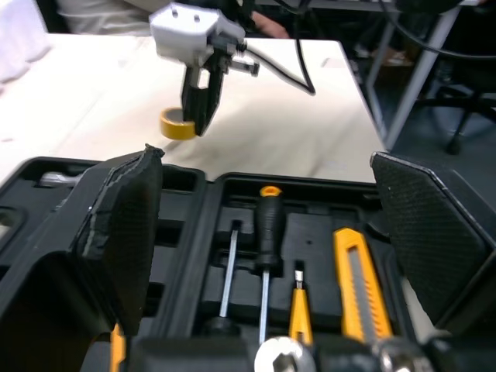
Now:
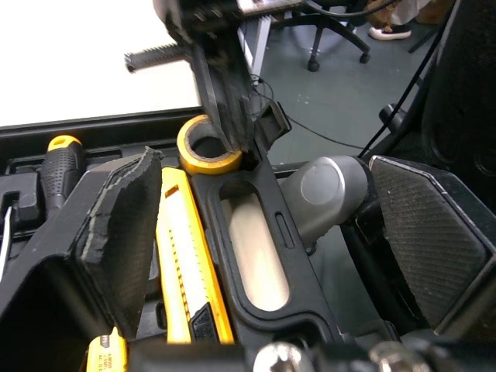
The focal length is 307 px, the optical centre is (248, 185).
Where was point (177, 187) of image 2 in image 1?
[356, 247]
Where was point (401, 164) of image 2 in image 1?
on the gripper
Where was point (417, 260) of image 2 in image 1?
on the gripper
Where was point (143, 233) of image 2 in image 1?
on the gripper
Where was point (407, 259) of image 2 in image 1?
on the gripper
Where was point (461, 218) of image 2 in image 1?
on the gripper
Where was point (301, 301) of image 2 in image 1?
out of view
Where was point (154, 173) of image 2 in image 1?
on the gripper
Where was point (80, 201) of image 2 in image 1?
on the gripper
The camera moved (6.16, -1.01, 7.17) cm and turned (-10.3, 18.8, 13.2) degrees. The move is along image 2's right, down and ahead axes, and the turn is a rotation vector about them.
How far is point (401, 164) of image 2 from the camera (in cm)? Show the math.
In image 1: it moves with the camera, so can't triangulate
Depth by eye ≈ 8.7 cm
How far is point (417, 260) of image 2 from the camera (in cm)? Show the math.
In image 1: it moves with the camera, so can't triangulate
Depth by eye ≈ 7.8 cm
